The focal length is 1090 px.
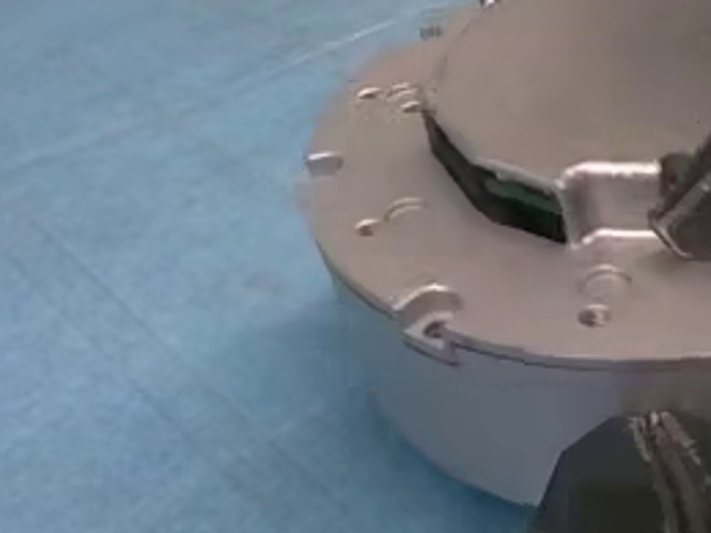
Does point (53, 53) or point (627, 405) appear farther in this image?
point (53, 53)

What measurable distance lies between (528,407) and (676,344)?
0.056ft

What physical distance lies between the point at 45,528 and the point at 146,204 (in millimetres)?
78

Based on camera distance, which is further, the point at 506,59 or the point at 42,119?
the point at 42,119

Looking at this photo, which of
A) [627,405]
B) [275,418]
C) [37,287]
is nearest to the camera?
[627,405]

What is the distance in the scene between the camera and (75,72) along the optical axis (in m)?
0.269

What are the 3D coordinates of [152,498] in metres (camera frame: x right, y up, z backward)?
(-0.026, -0.031, -0.147)

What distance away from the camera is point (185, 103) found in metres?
0.244

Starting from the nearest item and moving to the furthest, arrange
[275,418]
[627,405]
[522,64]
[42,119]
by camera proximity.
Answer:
1. [627,405]
2. [522,64]
3. [275,418]
4. [42,119]

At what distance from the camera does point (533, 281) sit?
0.107 metres

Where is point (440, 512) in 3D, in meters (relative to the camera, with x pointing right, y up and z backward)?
(0.011, -0.031, -0.134)

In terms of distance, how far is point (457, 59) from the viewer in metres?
0.132

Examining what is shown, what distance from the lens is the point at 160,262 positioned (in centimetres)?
19.4

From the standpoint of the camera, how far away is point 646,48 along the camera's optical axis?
0.121 meters

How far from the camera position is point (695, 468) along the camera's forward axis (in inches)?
3.18

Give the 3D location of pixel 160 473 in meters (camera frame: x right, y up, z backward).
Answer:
(-0.026, -0.028, -0.151)

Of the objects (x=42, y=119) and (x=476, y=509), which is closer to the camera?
(x=476, y=509)

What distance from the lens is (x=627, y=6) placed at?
12.9cm

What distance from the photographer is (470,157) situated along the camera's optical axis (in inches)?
4.57

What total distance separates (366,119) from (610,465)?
6.8cm

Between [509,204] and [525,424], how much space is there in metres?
0.024

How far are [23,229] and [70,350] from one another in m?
0.043

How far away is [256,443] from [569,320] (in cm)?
6.4
